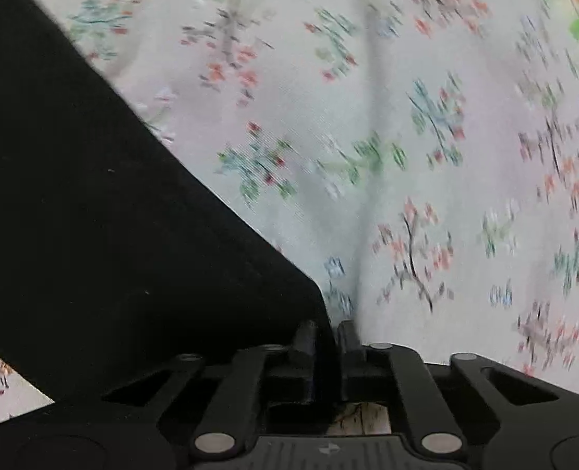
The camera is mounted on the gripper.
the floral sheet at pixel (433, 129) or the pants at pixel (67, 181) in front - the pants
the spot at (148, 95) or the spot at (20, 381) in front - the spot at (20, 381)
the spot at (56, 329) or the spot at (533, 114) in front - the spot at (56, 329)
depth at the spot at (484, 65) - 18 cm
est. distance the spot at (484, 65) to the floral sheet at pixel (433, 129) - 6 cm
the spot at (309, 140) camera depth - 19 cm
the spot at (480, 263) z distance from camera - 19 cm
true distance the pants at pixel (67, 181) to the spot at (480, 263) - 21 cm
